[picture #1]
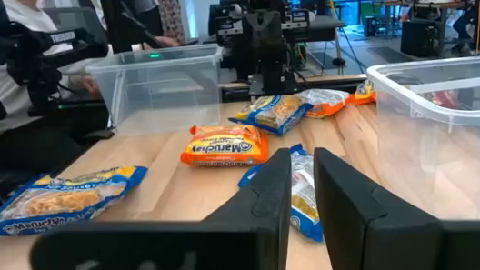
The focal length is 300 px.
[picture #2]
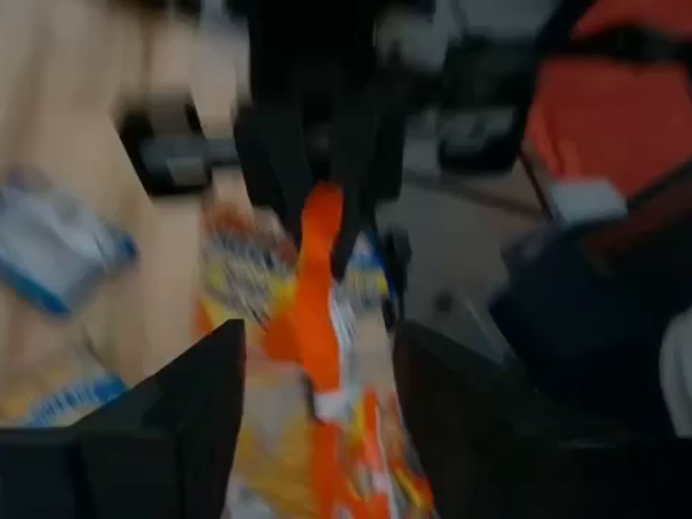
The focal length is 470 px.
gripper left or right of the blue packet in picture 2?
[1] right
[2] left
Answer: 1
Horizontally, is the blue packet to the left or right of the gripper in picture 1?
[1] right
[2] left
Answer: 2
